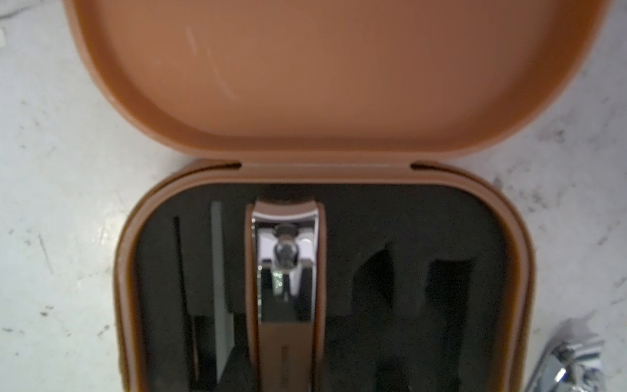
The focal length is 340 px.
Point (18, 30) and the bronze clipper at (287, 346) are 0.109 m apart.
Along the camera's viewing axis, point (18, 30) is 0.085 m out.
Between point (60, 245) and the open brown case at (505, 294), the distance is 0.132 m.
The photo places point (412, 185) at a depth of 0.089 m.
The bronze clipper at (287, 346) is at a depth of 0.083 m.
The depth at the open brown case at (505, 294) is 0.098 m.
